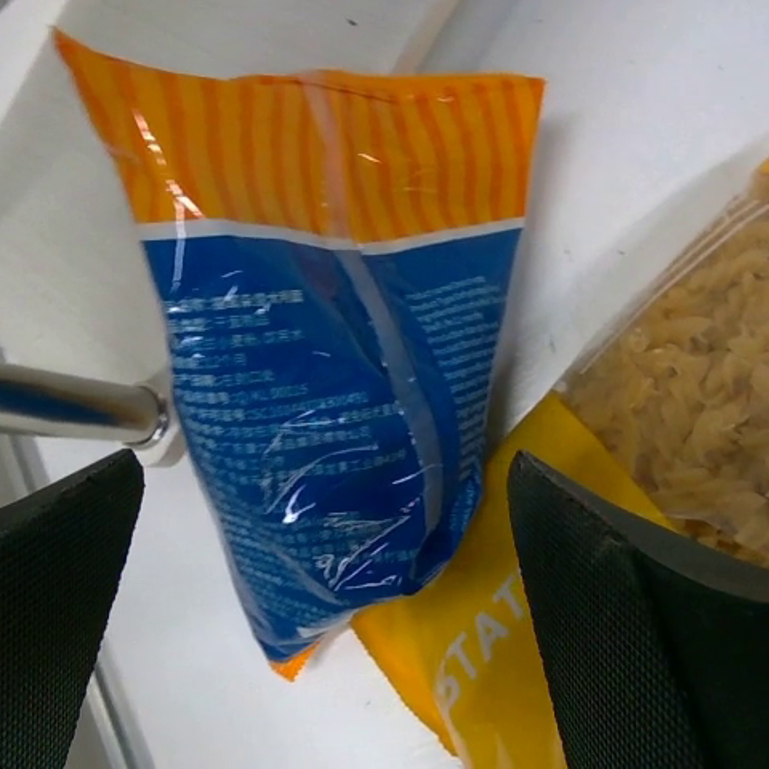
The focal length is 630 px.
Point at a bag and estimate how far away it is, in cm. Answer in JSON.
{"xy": [330, 220], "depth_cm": 21.2}
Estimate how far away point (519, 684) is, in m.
0.194
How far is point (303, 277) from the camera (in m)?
0.197
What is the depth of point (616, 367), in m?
0.219
